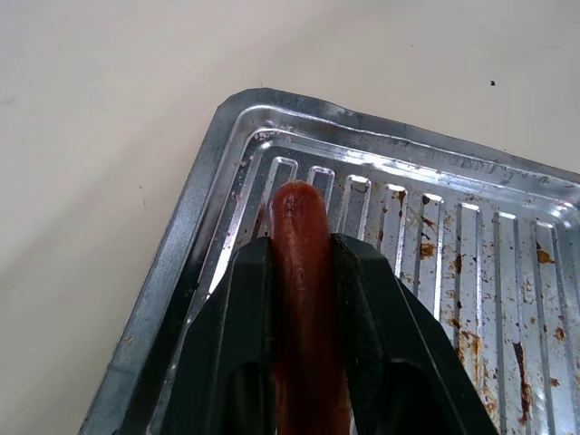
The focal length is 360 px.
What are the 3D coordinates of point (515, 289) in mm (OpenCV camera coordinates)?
(81, 26, 126)

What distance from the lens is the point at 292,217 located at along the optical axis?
93 millimetres

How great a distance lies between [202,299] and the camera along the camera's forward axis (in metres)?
0.108

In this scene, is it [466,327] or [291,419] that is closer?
[291,419]

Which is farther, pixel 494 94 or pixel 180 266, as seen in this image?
pixel 494 94

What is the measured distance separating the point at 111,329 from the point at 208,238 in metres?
0.038

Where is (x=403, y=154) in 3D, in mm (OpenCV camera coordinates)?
(45, -24, 138)

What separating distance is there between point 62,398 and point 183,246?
0.050 m

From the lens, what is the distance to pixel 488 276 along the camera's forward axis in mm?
127

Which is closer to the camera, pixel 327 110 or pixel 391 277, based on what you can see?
pixel 391 277

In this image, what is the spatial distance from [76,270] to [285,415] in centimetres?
7.9

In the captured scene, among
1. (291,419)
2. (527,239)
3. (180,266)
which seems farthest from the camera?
(527,239)

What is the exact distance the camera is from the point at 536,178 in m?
0.137

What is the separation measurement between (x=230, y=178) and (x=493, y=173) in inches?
3.97

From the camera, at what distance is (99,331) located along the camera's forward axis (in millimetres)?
102

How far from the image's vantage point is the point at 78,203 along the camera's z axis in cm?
12.0

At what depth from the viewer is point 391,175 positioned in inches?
5.47

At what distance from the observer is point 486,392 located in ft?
0.361

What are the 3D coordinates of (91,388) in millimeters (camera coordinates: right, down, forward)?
(-52, 46, 95)

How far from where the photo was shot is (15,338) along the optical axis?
0.101 metres

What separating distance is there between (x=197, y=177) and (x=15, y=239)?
61 millimetres

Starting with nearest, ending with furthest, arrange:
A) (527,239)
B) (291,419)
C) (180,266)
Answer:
(291,419) → (180,266) → (527,239)

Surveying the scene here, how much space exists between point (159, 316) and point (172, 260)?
1.6 cm
